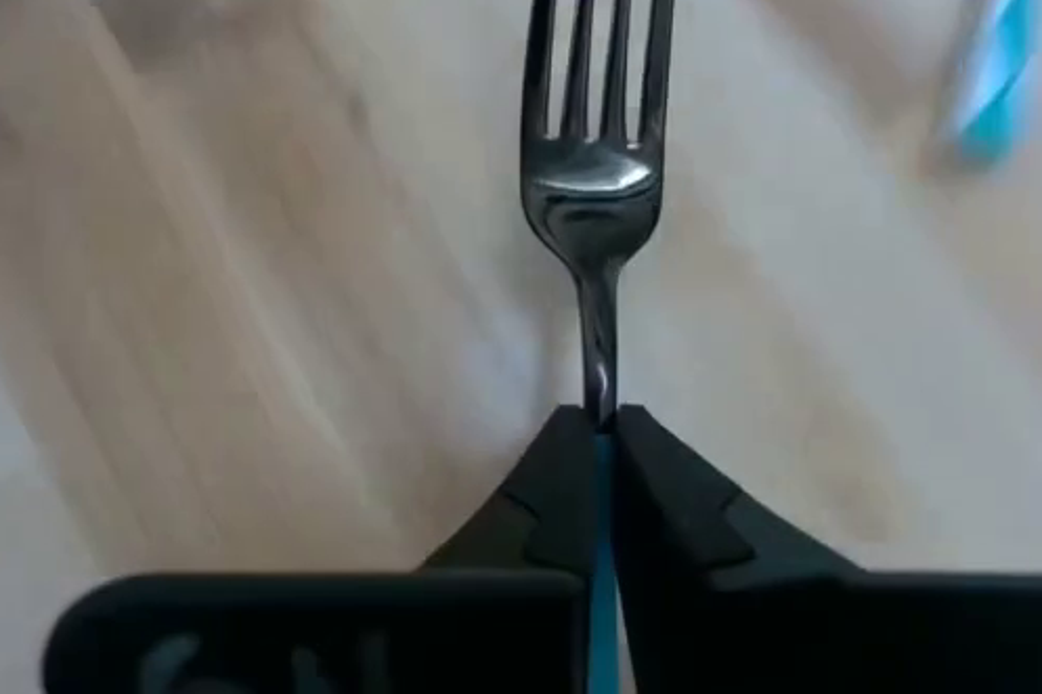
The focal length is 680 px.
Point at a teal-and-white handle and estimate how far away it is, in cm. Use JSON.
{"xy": [990, 107], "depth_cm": 16.2}
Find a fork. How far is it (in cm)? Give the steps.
Location: (594, 172)
Edge pixels: (522, 178), (662, 187)
Apparent span = sqrt((662 - 522)^2 + (187 - 178)^2) = 140 px
Physical span: about 2.4 cm
Depth = focal length * physical span / apparent span = 680 * 2.4 / 140 = 11.7 cm
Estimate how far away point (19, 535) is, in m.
0.11
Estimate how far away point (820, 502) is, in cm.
13.7
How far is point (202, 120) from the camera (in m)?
0.14
